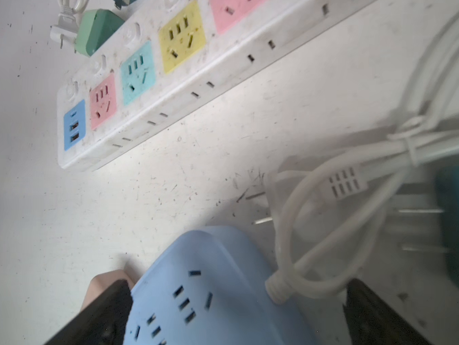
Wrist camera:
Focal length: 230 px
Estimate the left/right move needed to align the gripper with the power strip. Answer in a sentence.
It's 0.2 cm left.

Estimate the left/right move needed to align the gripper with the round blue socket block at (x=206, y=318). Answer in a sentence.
It's 1.3 cm left.

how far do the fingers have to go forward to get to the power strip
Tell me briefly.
About 8.5 cm along the axis.

